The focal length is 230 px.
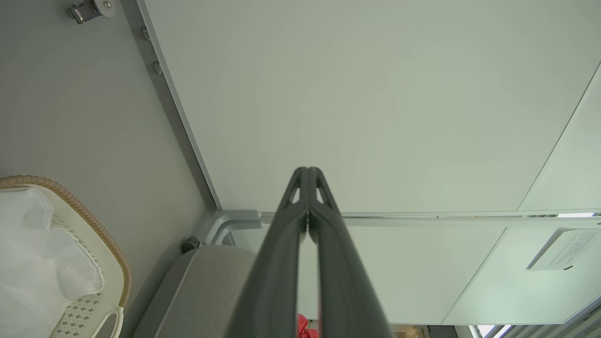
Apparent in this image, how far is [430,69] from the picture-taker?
1.803 feet

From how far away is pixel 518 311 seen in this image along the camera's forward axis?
1136 millimetres

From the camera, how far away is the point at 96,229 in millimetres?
356

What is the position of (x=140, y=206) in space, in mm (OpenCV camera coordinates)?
(-437, 122, 612)

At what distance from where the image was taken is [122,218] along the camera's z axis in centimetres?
55.5

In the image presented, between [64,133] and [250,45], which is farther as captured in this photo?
[250,45]

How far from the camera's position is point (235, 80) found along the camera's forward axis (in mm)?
619

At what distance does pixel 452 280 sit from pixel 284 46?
1.202m

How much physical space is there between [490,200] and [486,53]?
514mm

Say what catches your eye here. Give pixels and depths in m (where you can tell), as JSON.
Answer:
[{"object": "clothing", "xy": [304, 326]}, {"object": "basket", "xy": [101, 263], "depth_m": 0.387}]

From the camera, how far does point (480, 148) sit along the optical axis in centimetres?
64.7

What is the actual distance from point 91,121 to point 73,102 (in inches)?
2.04

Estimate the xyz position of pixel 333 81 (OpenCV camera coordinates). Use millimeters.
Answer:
(86, -210, 602)

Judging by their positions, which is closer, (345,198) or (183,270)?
(183,270)

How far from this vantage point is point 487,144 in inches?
25.10

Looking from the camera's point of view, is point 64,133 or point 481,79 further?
point 481,79

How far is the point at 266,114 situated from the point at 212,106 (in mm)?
159

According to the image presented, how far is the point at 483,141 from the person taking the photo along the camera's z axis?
634mm
